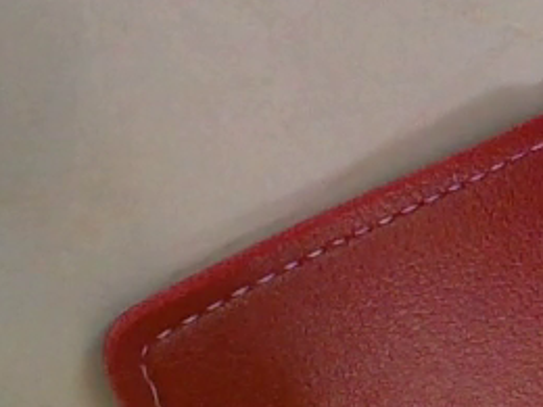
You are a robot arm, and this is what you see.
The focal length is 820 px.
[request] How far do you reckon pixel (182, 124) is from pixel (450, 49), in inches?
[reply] roughly 1.3 in
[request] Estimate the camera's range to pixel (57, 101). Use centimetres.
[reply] roughly 7.8 cm
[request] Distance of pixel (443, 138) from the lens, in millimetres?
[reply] roughly 95 mm
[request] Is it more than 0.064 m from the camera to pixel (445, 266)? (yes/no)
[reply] yes
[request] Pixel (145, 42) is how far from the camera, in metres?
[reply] roughly 0.080 m
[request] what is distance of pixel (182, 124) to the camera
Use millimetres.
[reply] roughly 83 mm
